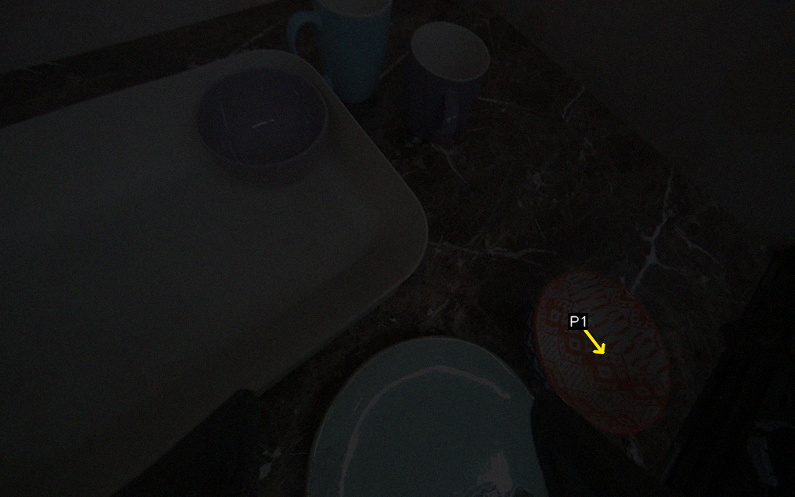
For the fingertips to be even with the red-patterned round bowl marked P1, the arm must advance 13.3 centimeters.
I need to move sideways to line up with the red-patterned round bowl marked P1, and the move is 20.2 centimeters right.
